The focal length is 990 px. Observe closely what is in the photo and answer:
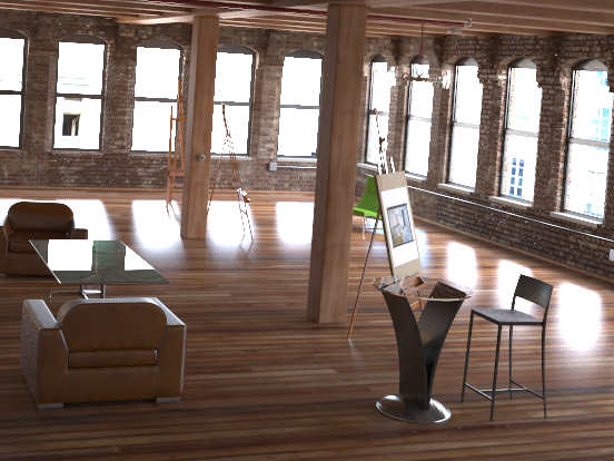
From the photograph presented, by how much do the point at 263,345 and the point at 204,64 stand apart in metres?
5.68

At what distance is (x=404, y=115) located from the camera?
1797 cm

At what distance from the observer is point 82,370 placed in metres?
6.88

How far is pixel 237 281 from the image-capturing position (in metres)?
11.3

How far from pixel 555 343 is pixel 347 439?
12.0 feet

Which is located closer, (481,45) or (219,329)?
(219,329)

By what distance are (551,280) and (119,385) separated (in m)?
7.35

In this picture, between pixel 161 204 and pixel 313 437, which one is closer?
pixel 313 437

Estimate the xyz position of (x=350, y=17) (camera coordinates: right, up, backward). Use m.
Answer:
(0.42, 2.03, -9.33)

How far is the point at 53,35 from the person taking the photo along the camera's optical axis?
1707 cm

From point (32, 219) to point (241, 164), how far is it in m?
8.28

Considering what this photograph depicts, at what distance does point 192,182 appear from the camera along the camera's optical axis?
1360 centimetres

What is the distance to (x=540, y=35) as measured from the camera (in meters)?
13.8

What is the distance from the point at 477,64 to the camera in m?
15.9

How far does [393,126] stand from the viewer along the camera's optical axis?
59.5ft

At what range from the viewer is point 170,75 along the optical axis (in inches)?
721

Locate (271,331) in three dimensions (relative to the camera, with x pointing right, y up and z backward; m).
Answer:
(-0.33, -0.93, -9.34)

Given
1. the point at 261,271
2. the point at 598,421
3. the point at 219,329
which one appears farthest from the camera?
the point at 261,271

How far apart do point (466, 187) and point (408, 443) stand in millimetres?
9850

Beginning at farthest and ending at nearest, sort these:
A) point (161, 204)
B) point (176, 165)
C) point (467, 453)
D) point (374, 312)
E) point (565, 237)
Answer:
1. point (176, 165)
2. point (161, 204)
3. point (565, 237)
4. point (374, 312)
5. point (467, 453)

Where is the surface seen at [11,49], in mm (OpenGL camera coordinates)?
(-5273, 3206, -17025)

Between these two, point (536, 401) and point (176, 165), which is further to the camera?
point (176, 165)

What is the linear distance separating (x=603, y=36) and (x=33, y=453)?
31.7 feet
